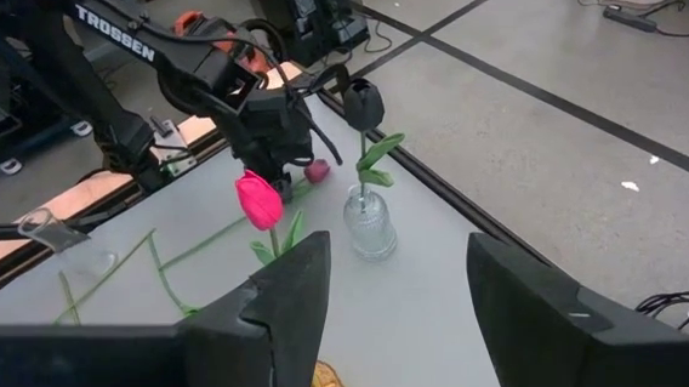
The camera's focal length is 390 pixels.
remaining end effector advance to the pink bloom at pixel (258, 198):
6.3 inches
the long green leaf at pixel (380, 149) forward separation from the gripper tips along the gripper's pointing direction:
10.7 inches
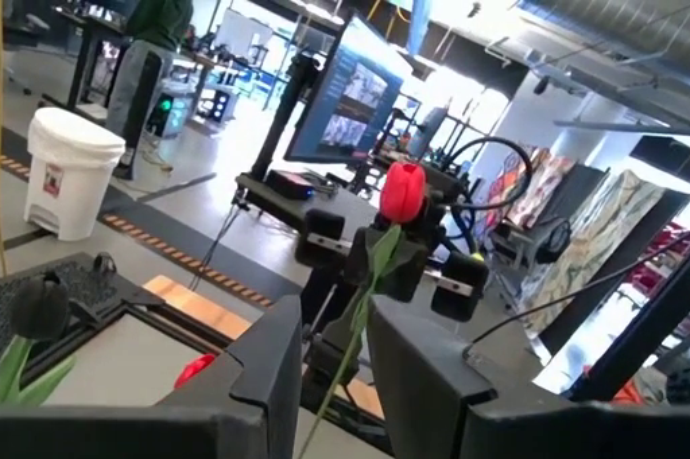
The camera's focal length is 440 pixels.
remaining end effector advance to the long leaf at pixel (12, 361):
5.9 inches
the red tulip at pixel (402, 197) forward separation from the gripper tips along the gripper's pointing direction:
9.2 inches
